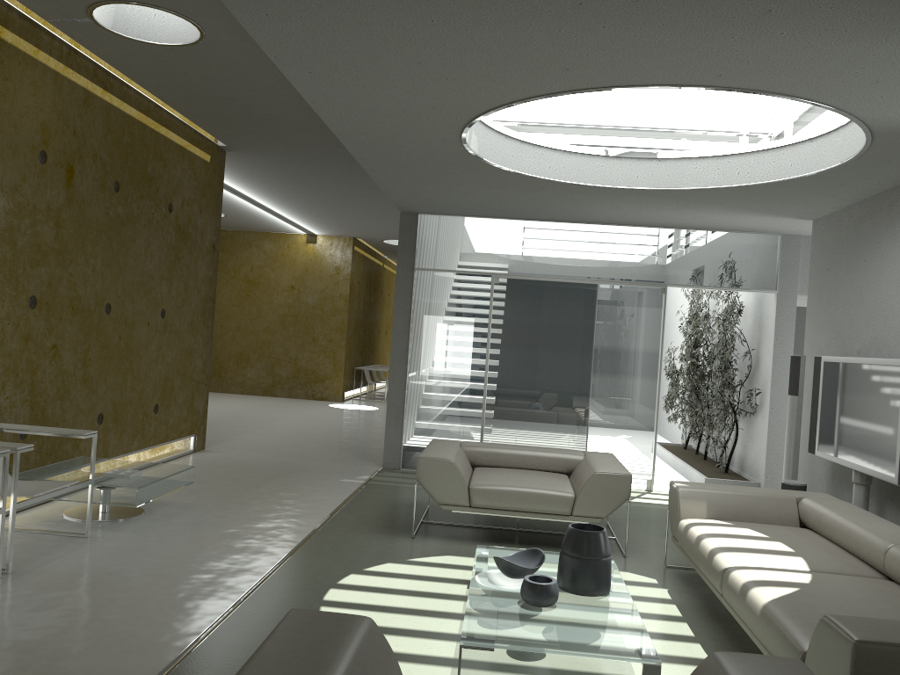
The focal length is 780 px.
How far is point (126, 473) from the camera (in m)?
5.361
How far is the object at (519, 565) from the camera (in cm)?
401.4
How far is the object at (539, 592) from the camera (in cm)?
362.3
